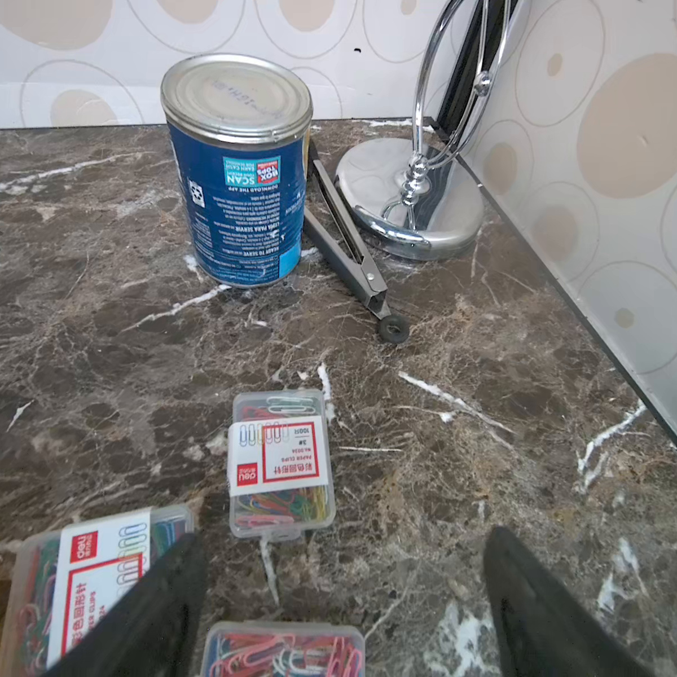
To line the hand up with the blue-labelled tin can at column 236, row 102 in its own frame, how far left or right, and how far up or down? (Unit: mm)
63 left, 103 up
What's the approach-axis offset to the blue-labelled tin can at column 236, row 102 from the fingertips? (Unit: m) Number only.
0.181
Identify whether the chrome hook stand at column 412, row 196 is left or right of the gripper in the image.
right
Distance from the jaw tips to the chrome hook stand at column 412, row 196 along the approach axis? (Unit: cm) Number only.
29.9
